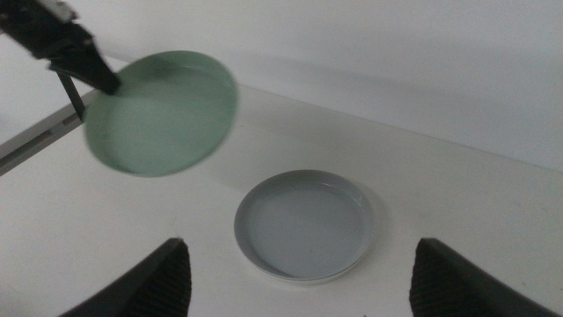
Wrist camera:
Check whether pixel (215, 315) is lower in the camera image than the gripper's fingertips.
Yes

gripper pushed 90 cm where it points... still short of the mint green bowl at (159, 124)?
No

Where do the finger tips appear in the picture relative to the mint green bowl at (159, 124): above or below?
Below

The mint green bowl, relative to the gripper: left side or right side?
Left

